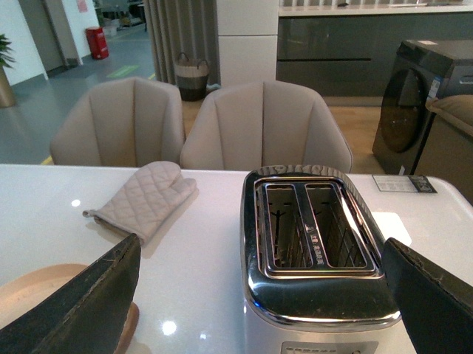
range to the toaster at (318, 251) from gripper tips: 22.0 cm
